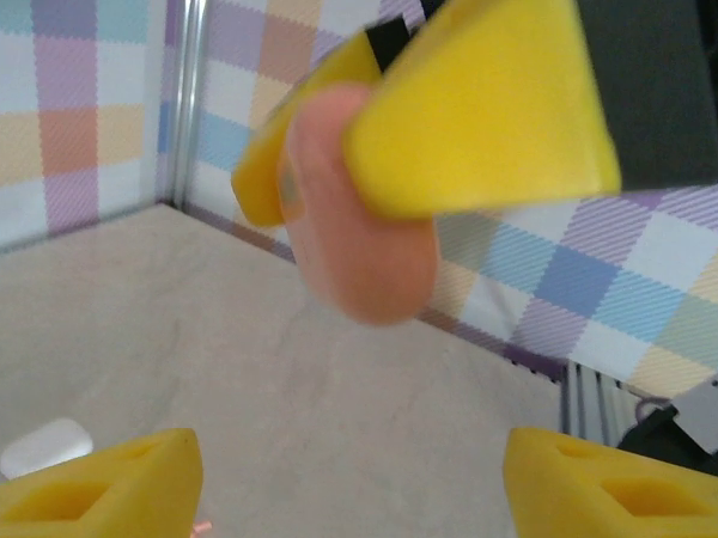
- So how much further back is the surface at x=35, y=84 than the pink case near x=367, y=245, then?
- about 19.1 inches
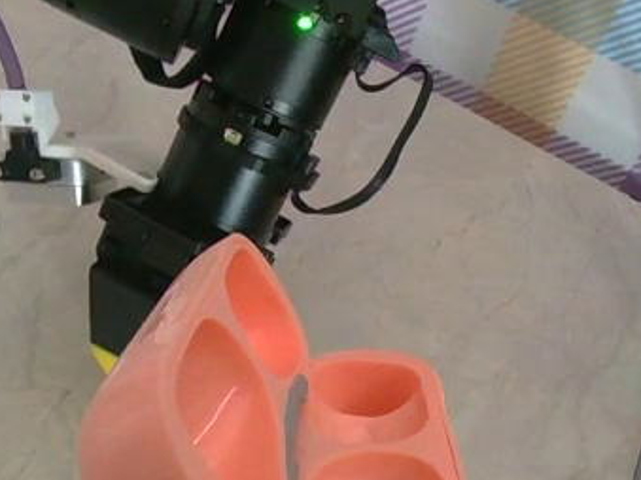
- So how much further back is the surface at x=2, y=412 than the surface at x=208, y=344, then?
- about 11.0 inches
